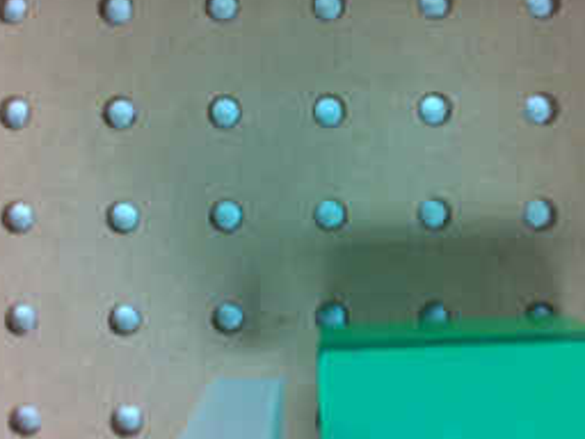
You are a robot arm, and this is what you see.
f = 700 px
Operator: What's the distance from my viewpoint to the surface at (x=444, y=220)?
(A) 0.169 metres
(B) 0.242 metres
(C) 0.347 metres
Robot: (A)
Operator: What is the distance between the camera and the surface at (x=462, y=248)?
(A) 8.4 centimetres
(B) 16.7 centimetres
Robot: (B)
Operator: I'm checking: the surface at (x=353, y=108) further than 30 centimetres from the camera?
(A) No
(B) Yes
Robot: (A)
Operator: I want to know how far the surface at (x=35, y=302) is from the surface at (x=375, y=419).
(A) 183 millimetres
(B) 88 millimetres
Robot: (B)
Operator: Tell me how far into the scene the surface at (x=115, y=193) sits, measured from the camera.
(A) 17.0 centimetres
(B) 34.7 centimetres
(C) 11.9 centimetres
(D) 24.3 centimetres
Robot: (A)
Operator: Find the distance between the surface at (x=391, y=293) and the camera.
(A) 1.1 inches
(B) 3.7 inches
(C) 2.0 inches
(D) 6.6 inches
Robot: (D)
